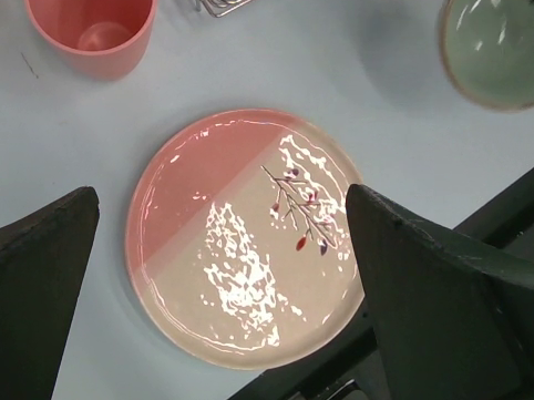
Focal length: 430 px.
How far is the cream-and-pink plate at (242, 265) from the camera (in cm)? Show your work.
True span ~ 20.5 cm
Edges: (240, 111), (247, 368)
Span in the image = sqrt((247 - 240)**2 + (368 - 111)**2) = 257 px
Distance from the camera = focal length * true span / span in the image = 430 * 20.5 / 257 = 34.3 cm
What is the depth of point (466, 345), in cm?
7.5
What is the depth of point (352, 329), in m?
0.371
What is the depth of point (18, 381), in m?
0.094
